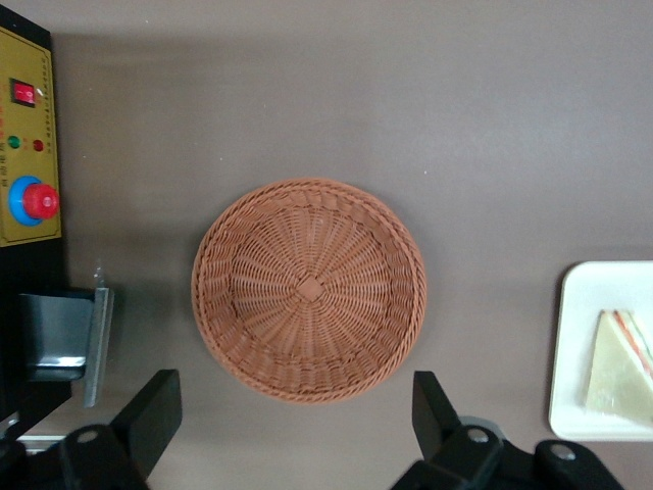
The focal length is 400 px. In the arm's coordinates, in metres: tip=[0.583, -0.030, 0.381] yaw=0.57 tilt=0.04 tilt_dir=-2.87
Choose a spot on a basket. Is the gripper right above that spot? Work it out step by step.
Basket: at (309, 289)
Going straight down, the gripper lands at: (327, 247)
Gap right in the picture: about -0.026 m
Gap up in the picture: about -0.057 m
Picture right, in the arm's axes = (cos(yaw), sin(yaw)) = (cos(0.57), sin(0.57)) = (0.842, 0.540)
Picture up, in the arm's axes = (-sin(yaw), cos(yaw)) = (-0.540, 0.842)
Move = gap right * picture right + gap up * picture up = -0.026 * (0.842, 0.540) + (-0.057) * (-0.540, 0.842) = (0.009, -0.062) m
New position = tip + move = (0.583, -0.030) + (0.009, -0.062) = (0.592, -0.092) m
Distance to move = sqrt(0.009^2 + (-0.062)^2) = 0.063 m
Lined up (within 0.02 m)? 0.063 >= 0.02, so no
